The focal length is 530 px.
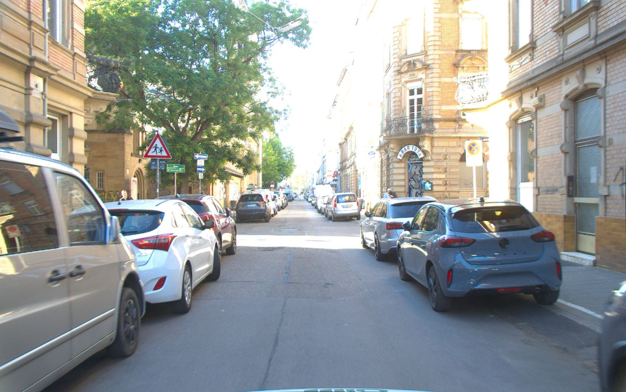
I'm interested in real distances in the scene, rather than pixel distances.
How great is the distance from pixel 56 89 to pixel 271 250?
684 centimetres

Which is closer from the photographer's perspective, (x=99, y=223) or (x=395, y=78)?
(x=99, y=223)

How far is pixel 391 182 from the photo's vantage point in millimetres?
31986

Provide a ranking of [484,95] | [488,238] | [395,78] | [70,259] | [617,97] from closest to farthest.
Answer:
[70,259] < [488,238] < [617,97] < [484,95] < [395,78]

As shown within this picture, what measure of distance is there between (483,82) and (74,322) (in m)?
14.9

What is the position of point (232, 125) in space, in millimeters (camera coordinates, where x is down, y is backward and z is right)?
(-3777, -30873, -5035)

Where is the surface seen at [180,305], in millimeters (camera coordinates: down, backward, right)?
(1359, -6680, -1746)

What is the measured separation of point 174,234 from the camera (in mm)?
6811

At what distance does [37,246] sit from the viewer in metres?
3.48

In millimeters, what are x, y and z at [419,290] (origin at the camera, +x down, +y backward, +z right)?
(1538, -8671, 1666)

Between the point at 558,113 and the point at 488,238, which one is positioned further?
the point at 558,113

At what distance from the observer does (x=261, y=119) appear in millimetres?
33248

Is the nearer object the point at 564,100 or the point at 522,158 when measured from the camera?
the point at 564,100

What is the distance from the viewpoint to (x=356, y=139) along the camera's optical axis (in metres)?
54.3

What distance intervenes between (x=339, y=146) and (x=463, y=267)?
66.9 metres

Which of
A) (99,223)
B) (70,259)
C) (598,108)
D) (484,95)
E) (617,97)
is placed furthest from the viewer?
(484,95)

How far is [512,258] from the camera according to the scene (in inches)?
268

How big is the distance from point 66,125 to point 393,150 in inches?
782

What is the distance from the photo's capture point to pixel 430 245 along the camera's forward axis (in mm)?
7365

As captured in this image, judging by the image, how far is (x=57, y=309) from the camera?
355 cm

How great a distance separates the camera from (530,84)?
13.0 meters

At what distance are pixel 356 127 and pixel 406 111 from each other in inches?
867

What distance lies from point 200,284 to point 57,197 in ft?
14.1
